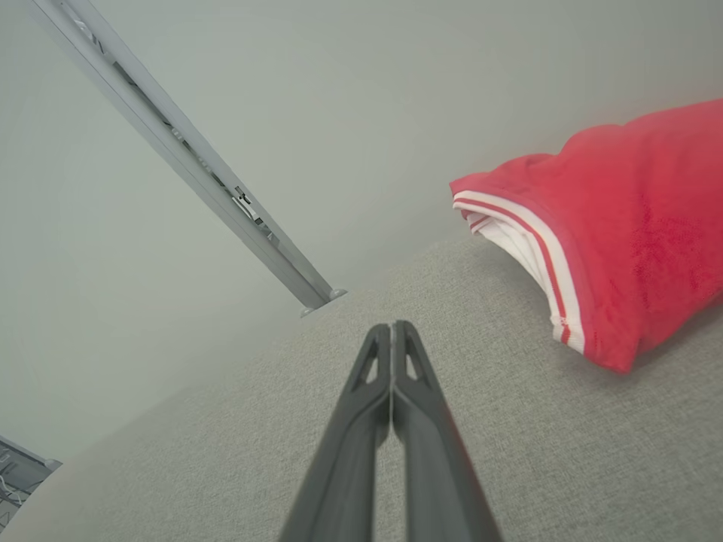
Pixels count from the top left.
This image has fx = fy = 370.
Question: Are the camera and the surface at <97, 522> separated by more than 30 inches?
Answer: nope

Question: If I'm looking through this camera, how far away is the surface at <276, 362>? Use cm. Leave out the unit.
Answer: 39.4

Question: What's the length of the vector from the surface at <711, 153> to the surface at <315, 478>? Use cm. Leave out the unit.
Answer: 26.1

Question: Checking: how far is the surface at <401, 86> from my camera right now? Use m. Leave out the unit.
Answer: 0.566

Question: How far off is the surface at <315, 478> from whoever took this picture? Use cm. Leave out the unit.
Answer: 6.0

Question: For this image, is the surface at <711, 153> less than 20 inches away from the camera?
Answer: yep

